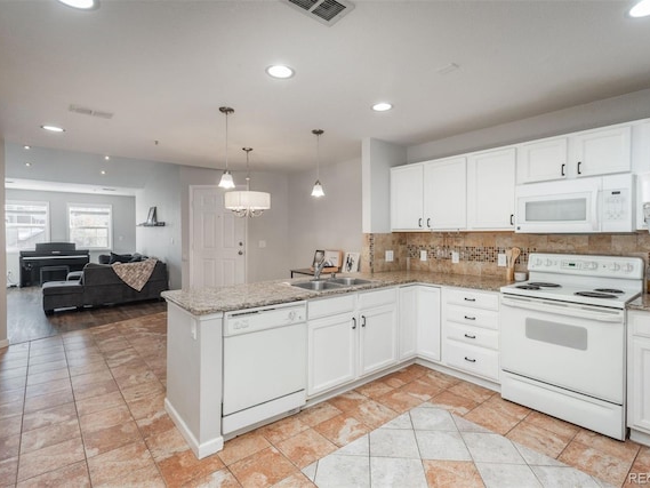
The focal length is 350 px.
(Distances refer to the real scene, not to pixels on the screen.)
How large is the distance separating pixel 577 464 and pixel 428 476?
34.6 inches

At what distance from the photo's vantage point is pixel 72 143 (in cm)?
415

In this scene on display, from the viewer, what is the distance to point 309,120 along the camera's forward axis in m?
3.30

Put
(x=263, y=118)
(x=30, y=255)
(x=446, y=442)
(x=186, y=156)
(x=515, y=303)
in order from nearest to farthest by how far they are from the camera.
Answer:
(x=446, y=442) → (x=515, y=303) → (x=263, y=118) → (x=186, y=156) → (x=30, y=255)

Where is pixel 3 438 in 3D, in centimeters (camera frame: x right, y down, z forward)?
(-206, 125, 233)

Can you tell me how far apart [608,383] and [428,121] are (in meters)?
2.47

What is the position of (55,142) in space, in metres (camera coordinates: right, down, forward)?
(-3.07, -1.16, 4.12)

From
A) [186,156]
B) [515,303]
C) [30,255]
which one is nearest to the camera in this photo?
[515,303]

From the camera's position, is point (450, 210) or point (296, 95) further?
point (450, 210)

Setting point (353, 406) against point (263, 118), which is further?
point (263, 118)

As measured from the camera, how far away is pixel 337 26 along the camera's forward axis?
71.3 inches

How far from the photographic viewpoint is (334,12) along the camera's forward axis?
1678 mm

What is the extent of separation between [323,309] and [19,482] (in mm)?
1946

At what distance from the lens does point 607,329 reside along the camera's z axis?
2176mm

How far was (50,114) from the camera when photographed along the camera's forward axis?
10.4 ft

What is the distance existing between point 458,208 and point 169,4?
9.17 feet

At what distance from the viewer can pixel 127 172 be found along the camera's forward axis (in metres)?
7.85

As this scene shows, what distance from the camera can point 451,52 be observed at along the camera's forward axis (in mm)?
2045

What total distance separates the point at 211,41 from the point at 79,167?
22.9ft

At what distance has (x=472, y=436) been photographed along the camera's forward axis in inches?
88.9

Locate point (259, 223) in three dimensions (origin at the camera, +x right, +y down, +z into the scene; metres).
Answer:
(-1.14, -0.36, 6.22)

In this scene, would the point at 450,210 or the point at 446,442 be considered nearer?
the point at 446,442

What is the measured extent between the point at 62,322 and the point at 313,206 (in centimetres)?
409
